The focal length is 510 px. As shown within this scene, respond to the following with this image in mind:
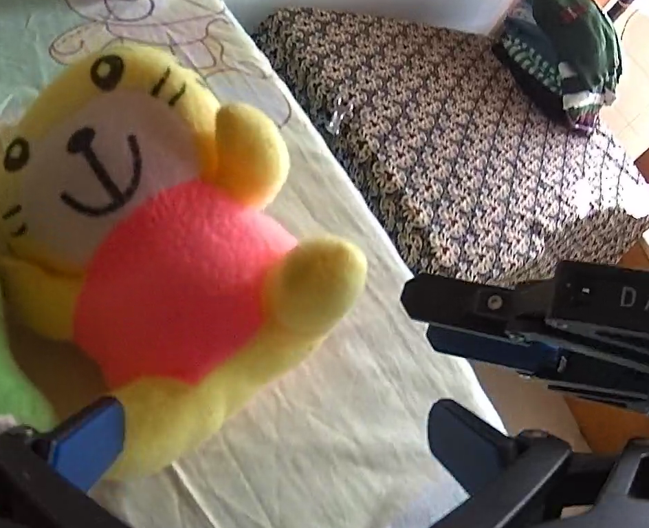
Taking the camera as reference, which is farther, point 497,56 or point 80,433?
point 497,56

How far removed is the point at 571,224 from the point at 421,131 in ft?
0.947

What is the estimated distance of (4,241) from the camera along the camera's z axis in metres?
0.188

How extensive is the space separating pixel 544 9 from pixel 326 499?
3.002 ft

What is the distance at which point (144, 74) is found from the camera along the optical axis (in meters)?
0.191

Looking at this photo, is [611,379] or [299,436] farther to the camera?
[299,436]

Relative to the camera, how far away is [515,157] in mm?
728

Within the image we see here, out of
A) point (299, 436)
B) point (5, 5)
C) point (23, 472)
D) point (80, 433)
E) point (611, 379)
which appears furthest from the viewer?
point (5, 5)

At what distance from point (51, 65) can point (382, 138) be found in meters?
0.400

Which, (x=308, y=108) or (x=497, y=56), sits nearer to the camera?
(x=308, y=108)

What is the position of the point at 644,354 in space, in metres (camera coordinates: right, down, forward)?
(0.095, 0.026, 0.129)

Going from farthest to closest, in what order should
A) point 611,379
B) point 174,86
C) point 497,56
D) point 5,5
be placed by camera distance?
point 497,56 > point 5,5 > point 174,86 > point 611,379

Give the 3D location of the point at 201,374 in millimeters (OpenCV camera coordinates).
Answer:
(-44, 40, 178)

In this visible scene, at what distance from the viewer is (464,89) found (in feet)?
2.517

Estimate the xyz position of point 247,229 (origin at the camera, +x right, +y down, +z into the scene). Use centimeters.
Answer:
(-2.9, -1.3, 19.5)

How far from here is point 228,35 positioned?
0.380 meters

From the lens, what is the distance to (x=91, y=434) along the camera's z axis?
0.108m

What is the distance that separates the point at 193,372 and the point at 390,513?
131 millimetres

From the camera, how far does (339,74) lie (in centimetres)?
63.7

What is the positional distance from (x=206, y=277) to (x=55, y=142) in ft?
0.281

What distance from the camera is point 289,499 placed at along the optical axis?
219 millimetres

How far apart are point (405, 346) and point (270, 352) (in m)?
0.123

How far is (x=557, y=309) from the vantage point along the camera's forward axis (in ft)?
0.429
